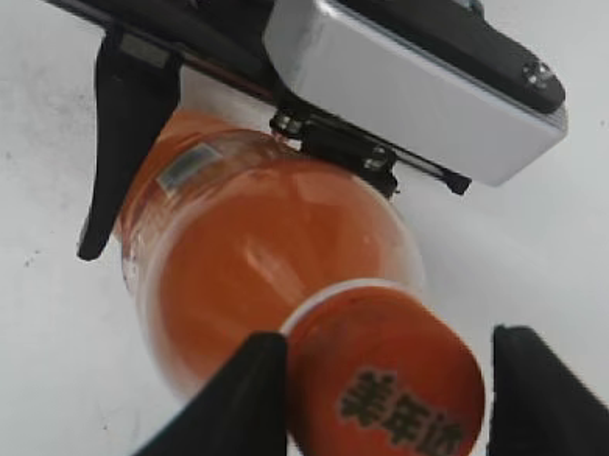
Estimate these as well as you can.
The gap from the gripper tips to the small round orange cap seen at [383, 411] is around 0.016m.
